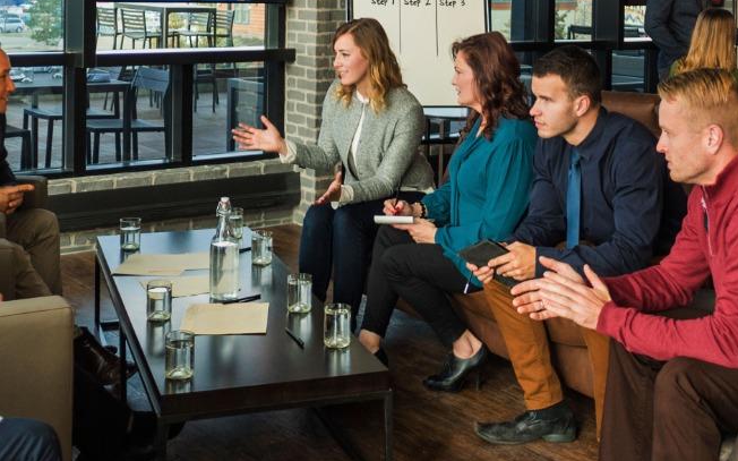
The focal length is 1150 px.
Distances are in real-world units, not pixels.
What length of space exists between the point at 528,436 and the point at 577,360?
331mm

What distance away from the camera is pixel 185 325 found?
342cm

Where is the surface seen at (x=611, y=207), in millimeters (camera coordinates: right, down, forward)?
(785, -73, 3744)

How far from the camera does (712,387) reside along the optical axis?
2669mm

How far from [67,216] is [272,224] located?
1336 millimetres

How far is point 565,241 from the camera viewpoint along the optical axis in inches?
158

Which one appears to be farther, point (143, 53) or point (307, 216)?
point (143, 53)

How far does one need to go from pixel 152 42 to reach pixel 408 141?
8.04 ft

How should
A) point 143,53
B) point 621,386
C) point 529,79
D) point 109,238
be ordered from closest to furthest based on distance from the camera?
point 621,386 → point 109,238 → point 143,53 → point 529,79

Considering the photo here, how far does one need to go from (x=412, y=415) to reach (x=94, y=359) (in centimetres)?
115

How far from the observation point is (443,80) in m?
6.71

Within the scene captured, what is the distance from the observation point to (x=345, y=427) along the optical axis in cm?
385

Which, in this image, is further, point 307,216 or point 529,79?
point 529,79

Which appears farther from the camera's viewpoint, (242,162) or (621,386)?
(242,162)

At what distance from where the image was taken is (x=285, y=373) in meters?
3.09

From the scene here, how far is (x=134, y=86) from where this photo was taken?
6.57 meters

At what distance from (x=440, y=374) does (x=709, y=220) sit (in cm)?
164

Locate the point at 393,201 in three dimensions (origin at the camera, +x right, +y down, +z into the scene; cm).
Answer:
(9, -11, 438)

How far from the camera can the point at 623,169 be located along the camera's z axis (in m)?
3.63

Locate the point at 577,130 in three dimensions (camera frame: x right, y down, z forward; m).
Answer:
(0.67, -0.32, 3.71)

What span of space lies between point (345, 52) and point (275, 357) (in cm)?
177

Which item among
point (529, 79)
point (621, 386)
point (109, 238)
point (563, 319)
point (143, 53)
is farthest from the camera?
point (529, 79)

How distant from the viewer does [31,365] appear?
2759mm
